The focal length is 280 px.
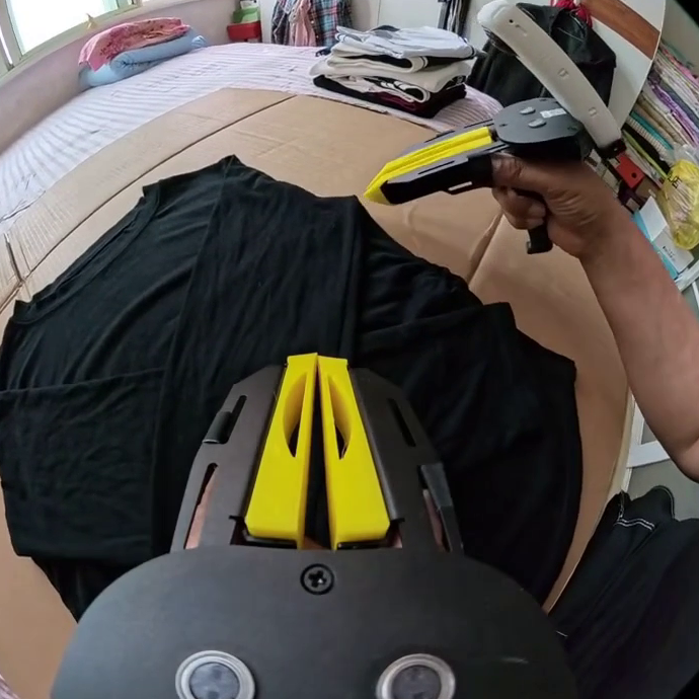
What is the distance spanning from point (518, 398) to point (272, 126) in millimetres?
575

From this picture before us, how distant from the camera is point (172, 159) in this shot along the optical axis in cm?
36.9

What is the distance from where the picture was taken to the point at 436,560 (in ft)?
0.163

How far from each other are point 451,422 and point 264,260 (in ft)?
0.736

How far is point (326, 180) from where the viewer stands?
13.69 inches

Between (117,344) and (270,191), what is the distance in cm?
24.6

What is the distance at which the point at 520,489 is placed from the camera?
20.6 cm

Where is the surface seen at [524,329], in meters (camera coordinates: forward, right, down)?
(0.272, 0.184, -0.022)

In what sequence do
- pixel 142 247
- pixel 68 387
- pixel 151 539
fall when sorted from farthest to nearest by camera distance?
1. pixel 142 247
2. pixel 68 387
3. pixel 151 539

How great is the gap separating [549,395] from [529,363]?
3.8 cm

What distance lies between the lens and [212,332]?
22.7 cm

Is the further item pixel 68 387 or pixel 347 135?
pixel 347 135

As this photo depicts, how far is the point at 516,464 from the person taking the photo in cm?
21.3

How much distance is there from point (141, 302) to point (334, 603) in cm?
30.0

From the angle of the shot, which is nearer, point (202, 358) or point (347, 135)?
point (202, 358)

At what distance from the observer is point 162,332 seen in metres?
0.226

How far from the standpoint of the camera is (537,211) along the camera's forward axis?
0.177 meters

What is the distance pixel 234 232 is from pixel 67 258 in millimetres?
269

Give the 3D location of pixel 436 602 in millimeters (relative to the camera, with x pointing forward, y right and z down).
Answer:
(42, 19, 49)

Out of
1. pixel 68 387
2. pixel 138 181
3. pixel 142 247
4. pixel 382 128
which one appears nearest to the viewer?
pixel 68 387

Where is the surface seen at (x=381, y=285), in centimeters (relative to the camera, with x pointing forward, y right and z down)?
(26.2, 3.0, -6.0)

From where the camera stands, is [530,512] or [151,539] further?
[530,512]

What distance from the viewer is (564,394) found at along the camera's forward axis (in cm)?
24.2
